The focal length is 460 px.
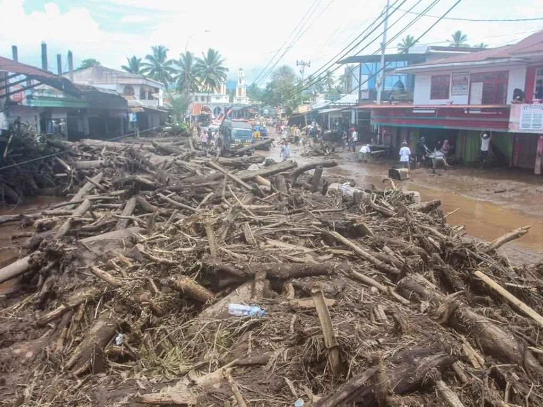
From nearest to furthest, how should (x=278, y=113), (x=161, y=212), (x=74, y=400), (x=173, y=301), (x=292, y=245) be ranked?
(x=74, y=400), (x=173, y=301), (x=292, y=245), (x=161, y=212), (x=278, y=113)

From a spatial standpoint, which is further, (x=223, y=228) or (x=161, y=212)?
(x=161, y=212)

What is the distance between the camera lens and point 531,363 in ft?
16.0

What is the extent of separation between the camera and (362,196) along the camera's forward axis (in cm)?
1102

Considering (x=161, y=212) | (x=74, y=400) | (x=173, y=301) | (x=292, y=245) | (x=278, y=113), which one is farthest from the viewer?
(x=278, y=113)

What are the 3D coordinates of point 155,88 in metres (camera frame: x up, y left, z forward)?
(13.77, 13.83, 54.91)

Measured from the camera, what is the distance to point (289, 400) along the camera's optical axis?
4.19 meters

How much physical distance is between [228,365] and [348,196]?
306 inches

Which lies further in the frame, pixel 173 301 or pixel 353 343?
pixel 173 301

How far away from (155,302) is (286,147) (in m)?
22.3

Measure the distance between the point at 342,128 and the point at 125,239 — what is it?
3712cm

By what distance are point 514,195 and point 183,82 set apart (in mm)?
57635

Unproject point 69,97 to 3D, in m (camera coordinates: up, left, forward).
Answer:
(6.96, 13.29, 30.26)

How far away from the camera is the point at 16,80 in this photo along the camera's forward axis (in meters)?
29.8

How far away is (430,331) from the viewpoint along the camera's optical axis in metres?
5.10

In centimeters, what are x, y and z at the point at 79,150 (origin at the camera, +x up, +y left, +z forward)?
(267, 966, 2308)

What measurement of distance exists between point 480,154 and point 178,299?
918 inches

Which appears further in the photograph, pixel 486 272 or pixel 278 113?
pixel 278 113

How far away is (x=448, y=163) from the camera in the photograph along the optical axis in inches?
1046

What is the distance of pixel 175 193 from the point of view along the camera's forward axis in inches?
522

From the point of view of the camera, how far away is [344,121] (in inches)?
1838

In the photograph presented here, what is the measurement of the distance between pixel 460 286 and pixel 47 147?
62.8 ft

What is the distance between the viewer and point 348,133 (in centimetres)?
4168
